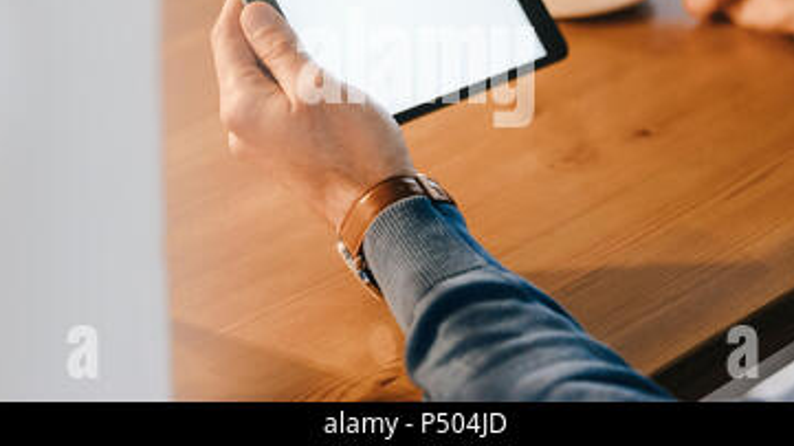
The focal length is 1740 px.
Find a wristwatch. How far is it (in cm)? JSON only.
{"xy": [372, 212], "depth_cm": 98.2}
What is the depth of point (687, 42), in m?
1.21
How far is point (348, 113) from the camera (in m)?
1.00
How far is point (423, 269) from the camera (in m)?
0.95
